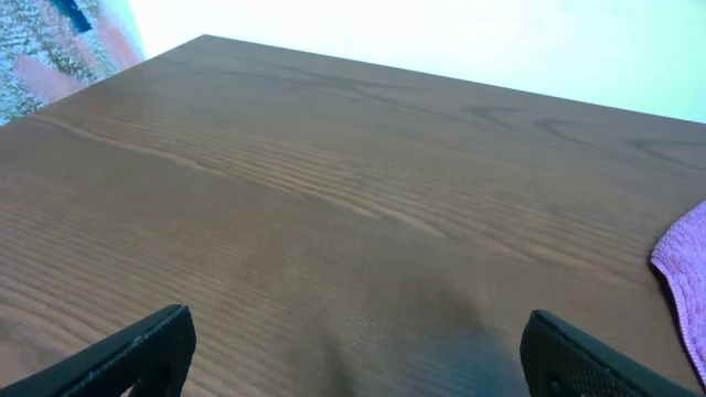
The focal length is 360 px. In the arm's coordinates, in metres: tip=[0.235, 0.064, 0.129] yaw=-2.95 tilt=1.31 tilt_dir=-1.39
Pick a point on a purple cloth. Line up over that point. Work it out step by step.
Purple cloth: at (680, 249)
Spot straight below the gripper: below the picture
Offset right in the picture ≈ 0.287 m
Offset up in the picture ≈ 0.154 m
Picture right, in the arm's axes = (cos(yaw), sin(yaw)) = (cos(-2.95), sin(-2.95)) = (-0.982, -0.190)
Picture up, in the arm's axes = (-sin(yaw), cos(yaw)) = (0.190, -0.982)
Move = offset right · picture right + offset up · picture up = 0.287 · (-0.982, -0.190) + 0.154 · (0.190, -0.982) = (-0.253, -0.206) m
Target = tip + move = (0.235, 0.064) + (-0.253, -0.206) = (-0.018, -0.142) m
Distance to move = √((-0.253)² + (-0.206)²) = 0.326 m
Already lined up (within 0.02 m)? 0.326 ≥ 0.02, so no
